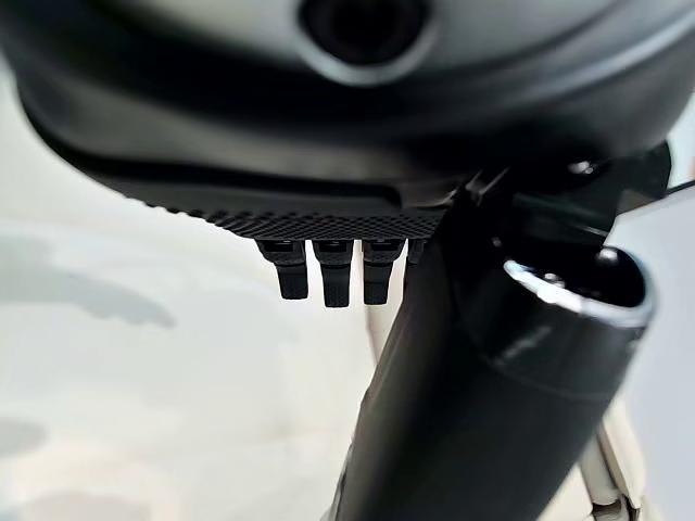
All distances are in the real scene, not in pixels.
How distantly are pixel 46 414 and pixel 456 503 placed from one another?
286 millimetres

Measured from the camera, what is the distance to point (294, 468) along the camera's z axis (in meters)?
0.375

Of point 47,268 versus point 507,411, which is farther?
point 47,268

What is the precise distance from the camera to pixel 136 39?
42 mm

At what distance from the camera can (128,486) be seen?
0.813ft

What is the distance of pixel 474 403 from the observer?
63 millimetres

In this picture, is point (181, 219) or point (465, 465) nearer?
point (465, 465)

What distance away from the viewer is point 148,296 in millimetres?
296

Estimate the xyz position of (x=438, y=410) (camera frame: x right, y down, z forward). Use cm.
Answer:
(1.6, 2.8, 6.8)

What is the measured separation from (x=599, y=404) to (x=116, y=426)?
31.5cm

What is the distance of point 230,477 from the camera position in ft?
1.022

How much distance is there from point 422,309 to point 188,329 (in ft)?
1.010

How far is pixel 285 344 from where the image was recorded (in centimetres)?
40.9

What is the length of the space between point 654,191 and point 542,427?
0.048 metres

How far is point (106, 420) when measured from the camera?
0.816ft

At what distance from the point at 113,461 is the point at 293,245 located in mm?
251

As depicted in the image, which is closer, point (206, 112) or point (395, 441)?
point (206, 112)

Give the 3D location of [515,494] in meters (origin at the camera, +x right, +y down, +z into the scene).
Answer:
(0.032, 0.046, 0.069)

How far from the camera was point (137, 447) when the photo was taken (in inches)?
10.21

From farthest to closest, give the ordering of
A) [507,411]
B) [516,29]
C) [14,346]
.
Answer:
1. [14,346]
2. [507,411]
3. [516,29]

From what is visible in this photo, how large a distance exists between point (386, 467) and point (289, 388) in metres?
0.345

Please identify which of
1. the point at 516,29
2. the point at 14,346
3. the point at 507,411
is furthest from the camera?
the point at 14,346

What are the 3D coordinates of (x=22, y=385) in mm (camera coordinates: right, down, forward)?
(-231, 77, 220)
